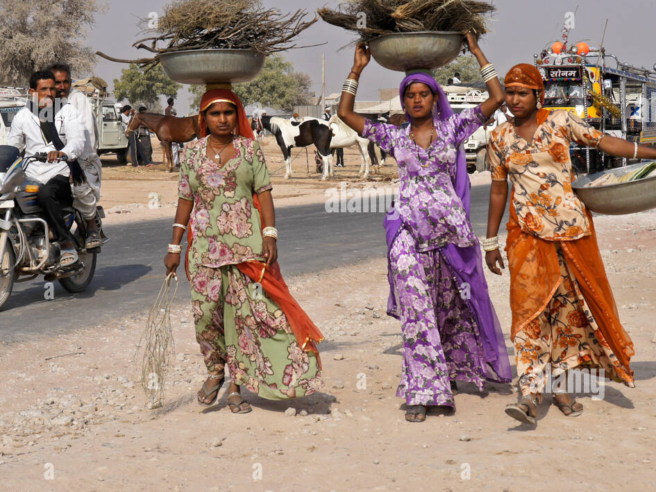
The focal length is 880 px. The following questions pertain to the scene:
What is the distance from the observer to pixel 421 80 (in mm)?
4811

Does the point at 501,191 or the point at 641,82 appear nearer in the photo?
the point at 501,191

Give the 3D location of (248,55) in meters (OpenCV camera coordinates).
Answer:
(-0.44, -1.05, 4.89)

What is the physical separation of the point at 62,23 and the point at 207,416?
40.9 m

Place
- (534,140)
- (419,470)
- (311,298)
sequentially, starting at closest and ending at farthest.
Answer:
(419,470) → (534,140) → (311,298)

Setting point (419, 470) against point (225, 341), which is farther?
point (225, 341)

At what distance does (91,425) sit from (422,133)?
2416 millimetres

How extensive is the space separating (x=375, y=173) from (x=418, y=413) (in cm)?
2292

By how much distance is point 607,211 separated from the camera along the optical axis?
4.53m

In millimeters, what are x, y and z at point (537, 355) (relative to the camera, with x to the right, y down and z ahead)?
(1120, 586, 4671)

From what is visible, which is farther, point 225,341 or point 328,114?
point 328,114

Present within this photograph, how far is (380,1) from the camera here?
192 inches

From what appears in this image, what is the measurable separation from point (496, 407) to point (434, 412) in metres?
0.37

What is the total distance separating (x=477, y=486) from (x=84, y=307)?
5232 millimetres

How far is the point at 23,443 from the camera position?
457 cm

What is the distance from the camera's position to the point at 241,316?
480 centimetres

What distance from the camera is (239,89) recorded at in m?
69.7

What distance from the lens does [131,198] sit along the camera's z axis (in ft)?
63.8

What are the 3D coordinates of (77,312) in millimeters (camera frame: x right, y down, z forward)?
(-2186, 581, 7792)

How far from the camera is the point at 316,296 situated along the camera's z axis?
28.4 feet

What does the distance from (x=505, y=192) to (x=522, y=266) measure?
0.46m

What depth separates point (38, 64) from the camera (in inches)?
1621

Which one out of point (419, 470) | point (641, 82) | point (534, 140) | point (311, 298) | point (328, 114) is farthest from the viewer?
point (328, 114)
